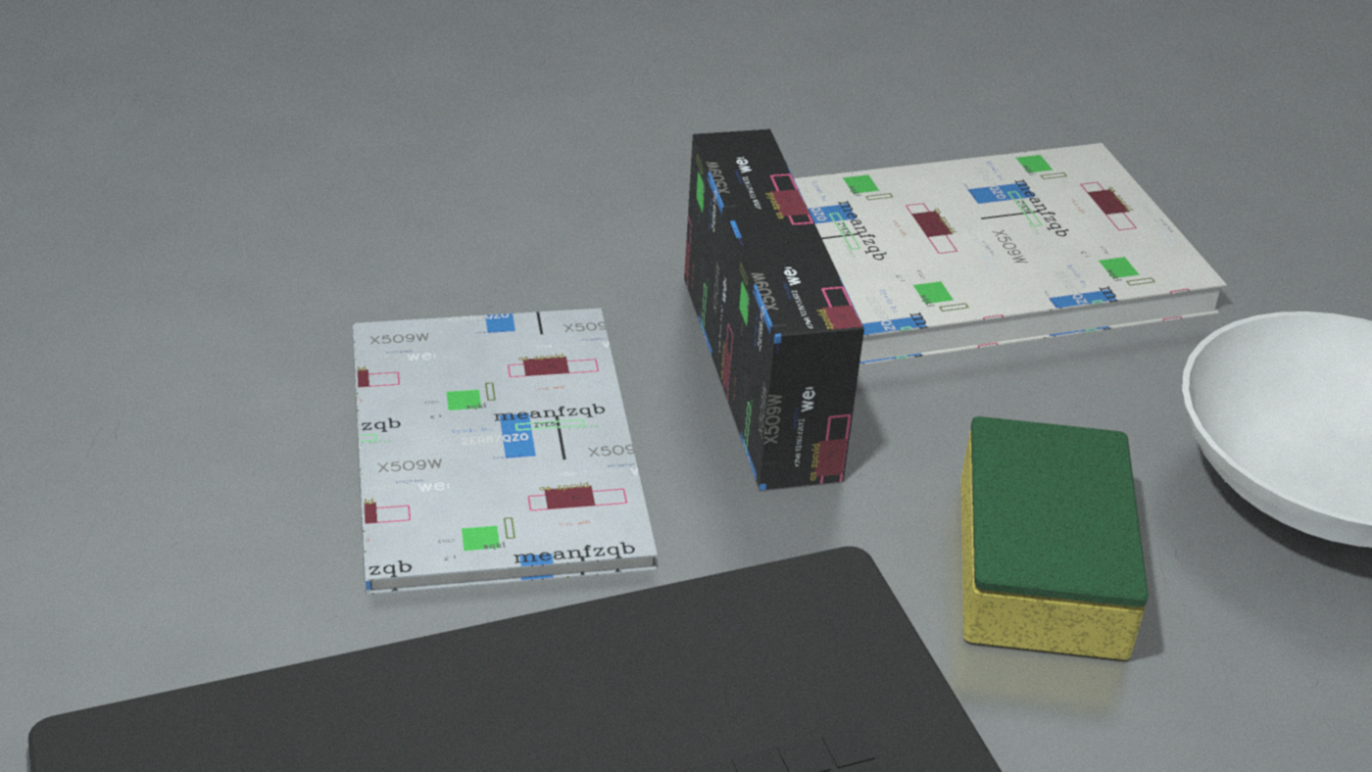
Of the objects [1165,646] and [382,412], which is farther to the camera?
[382,412]

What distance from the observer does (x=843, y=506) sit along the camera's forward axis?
84.3 centimetres

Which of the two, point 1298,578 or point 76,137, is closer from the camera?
point 1298,578

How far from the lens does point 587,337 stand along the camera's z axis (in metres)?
0.92

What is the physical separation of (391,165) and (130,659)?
0.39m

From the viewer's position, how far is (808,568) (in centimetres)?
79.2

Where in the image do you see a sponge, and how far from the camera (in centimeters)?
(1051, 539), 77.6 centimeters

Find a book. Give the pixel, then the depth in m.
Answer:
(1004,251), 0.981 m

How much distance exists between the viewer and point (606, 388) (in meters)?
0.89

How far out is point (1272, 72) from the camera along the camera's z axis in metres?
1.20

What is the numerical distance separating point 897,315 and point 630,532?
206 mm

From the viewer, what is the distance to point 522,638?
2.466 feet

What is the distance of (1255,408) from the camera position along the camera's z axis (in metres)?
0.90

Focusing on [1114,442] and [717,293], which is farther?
[717,293]

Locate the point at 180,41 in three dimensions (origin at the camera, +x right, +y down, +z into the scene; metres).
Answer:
(-0.320, -0.218, 1.156)

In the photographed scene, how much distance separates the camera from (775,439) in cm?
83.0

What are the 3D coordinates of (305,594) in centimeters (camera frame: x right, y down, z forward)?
(-16.3, 8.9, 78.2)

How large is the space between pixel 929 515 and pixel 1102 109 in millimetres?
413

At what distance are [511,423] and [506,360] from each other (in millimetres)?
49
